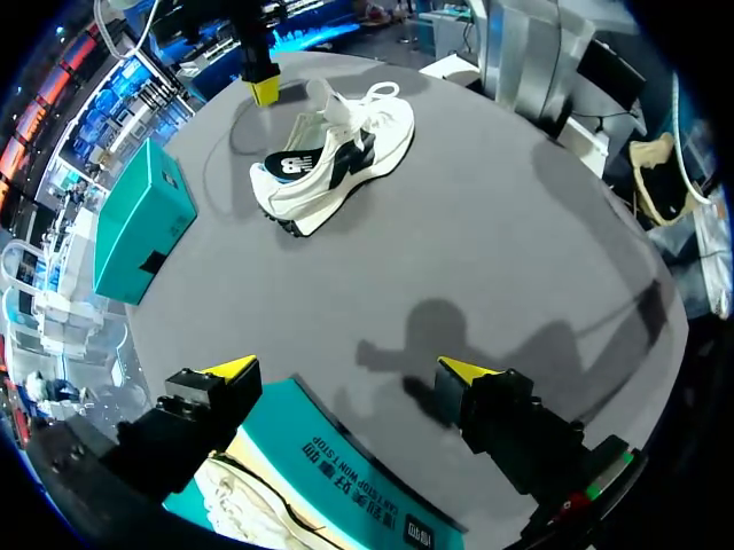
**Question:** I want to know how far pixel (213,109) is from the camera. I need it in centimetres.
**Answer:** around 60.5 centimetres

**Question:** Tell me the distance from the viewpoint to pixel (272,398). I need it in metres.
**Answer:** around 0.228 metres

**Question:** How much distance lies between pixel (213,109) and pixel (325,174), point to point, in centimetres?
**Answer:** around 75.0 centimetres

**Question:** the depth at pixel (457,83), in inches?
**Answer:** around 26.5 inches

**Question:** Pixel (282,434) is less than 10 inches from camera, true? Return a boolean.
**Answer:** true

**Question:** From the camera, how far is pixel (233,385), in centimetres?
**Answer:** around 7.7 centimetres

